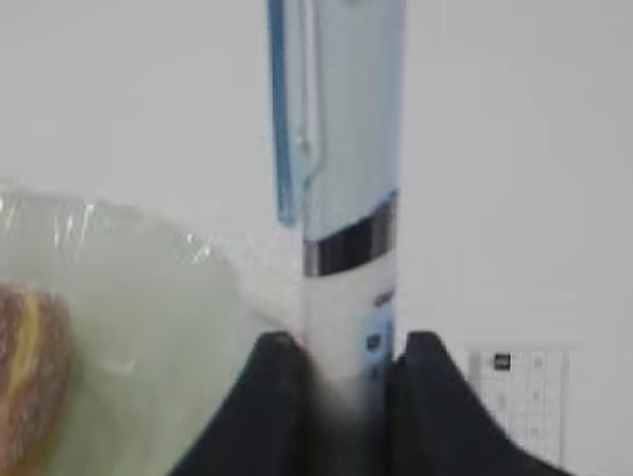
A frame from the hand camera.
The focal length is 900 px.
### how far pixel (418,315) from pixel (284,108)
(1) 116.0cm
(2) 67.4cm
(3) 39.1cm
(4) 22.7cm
3

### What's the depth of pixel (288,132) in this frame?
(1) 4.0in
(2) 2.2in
1

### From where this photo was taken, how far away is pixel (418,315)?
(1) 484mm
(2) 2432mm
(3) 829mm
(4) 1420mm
1

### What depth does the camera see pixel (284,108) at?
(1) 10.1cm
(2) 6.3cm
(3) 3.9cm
1

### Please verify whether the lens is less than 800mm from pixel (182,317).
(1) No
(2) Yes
2

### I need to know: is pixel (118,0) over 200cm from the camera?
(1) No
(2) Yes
1

